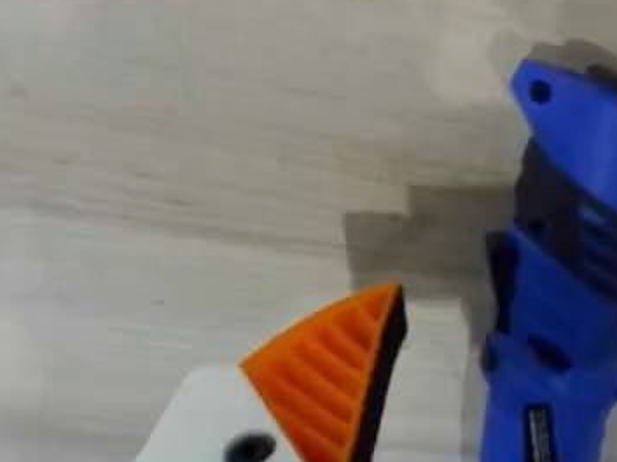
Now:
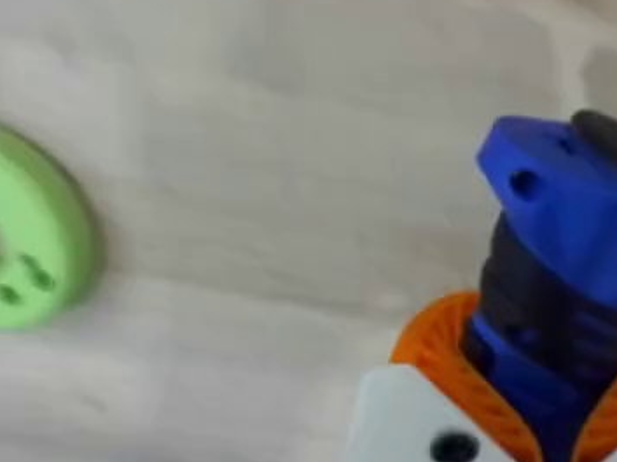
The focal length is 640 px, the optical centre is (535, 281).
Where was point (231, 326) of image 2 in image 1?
[124, 268]
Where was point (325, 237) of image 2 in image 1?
[234, 153]
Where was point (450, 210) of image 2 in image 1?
[390, 117]
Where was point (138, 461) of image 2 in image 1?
[27, 432]
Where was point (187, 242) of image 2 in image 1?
[53, 163]
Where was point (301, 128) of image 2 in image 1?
[188, 8]
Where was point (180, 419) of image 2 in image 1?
[73, 381]
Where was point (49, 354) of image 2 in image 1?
out of view
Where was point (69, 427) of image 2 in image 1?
out of view
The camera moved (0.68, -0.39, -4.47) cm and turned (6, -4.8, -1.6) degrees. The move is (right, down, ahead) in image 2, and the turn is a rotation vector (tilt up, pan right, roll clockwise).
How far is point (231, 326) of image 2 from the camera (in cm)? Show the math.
Same point in image 1: (124, 268)
Lens distortion: small
Without the rotation = (124, 268) rotated by (-6, 4.8, 1.6) degrees = (195, 324)
Shift in x = 195 - 231 = -36 px
Pixels from centre = 195 - 535 = -340 px
Depth = (focal length · move right - pixels from centre · move ahead) / shift = (640 · 0.68 - (-340) · (-4.47)) / (-36) = (435.2 - 1519.8) / (-36) = -1084.6 / (-36) = 30.1 cm
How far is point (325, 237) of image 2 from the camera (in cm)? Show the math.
Same point in image 1: (234, 153)
Lens distortion: small
Without the rotation = (234, 153) rotated by (-6, 4.8, 1.6) degrees = (304, 218)
Shift in x = 304 - 325 = -21 px
Pixels from centre = 304 - 535 = -231 px
Depth = (focal length · move right - pixels from centre · move ahead) / shift = (640 · 0.68 - (-231) · (-4.47)) / (-21) = (435.2 - 1032.57) / (-21) = -597.37 / (-21) = 28.4 cm
